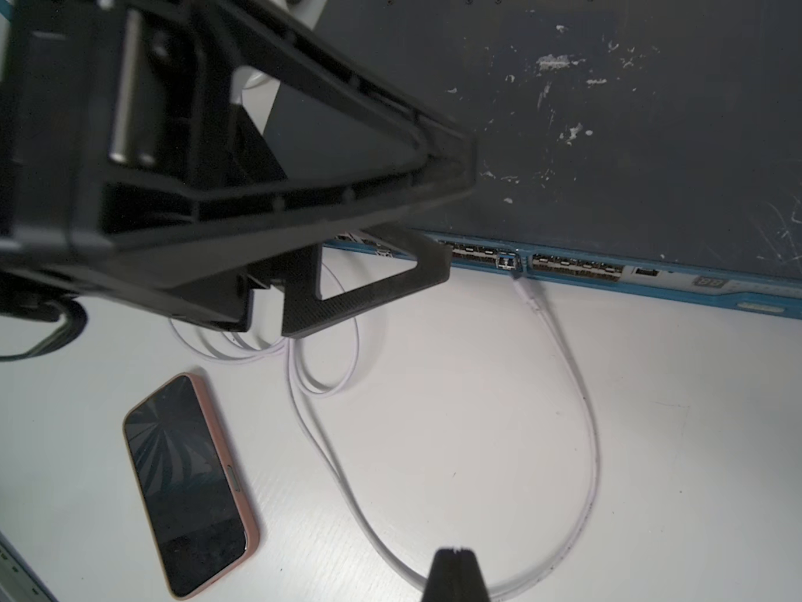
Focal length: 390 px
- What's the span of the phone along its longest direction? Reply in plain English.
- It measures roughly 15.1cm.
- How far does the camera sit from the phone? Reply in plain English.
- 29.6cm, roughly.
